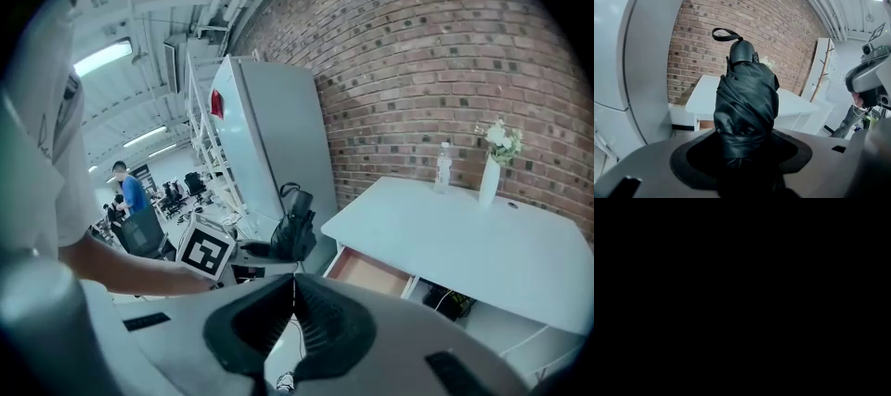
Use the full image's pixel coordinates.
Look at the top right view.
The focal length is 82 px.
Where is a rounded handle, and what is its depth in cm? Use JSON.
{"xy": [742, 53], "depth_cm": 9.9}
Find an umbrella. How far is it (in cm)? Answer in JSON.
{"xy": [746, 104], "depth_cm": 6.8}
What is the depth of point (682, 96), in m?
0.754
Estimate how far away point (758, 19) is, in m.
0.740
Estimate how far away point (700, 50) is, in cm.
68.1
